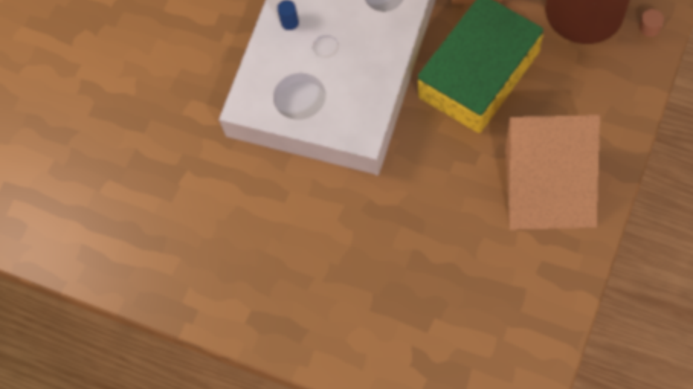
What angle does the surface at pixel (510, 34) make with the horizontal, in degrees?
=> 0
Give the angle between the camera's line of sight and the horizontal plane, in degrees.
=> 66
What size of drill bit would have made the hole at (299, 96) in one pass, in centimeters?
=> 5
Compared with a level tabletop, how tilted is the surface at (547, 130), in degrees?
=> 39
